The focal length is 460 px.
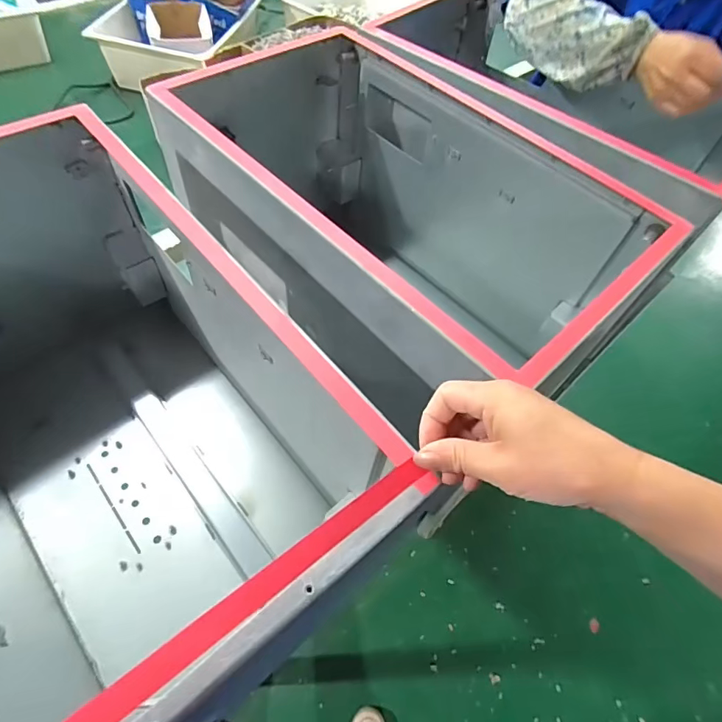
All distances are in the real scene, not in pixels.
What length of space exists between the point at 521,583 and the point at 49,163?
133.5 cm

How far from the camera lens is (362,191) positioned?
2.636 ft

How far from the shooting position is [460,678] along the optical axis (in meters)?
1.12

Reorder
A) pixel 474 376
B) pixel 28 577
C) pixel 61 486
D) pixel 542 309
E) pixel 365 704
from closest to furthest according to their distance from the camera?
pixel 474 376 → pixel 28 577 → pixel 61 486 → pixel 542 309 → pixel 365 704

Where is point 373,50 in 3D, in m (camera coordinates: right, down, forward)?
(0.017, -0.424, 0.630)

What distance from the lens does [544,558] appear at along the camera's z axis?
49.53 inches

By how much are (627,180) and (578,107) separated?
354 millimetres

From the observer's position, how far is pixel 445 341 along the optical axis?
1.184ft

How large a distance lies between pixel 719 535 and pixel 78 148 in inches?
25.61

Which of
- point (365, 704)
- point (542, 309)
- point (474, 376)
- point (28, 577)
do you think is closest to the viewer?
point (474, 376)

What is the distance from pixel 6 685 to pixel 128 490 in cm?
22.0

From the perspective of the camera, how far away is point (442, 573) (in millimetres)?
1235

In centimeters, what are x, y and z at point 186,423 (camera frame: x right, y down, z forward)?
(-24.0, 8.6, 63.2)

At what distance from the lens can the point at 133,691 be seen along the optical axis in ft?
0.69

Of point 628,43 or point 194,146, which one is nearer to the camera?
point 194,146

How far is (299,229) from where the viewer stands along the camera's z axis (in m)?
0.44

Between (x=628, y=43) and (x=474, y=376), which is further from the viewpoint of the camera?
(x=628, y=43)

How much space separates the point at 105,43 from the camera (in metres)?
1.01

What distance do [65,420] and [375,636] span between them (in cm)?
90.0

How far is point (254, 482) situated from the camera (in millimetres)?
596

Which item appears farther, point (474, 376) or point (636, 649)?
point (636, 649)

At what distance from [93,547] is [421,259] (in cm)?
62.4

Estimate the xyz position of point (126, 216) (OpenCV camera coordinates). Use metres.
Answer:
(-0.311, -0.192, 0.612)
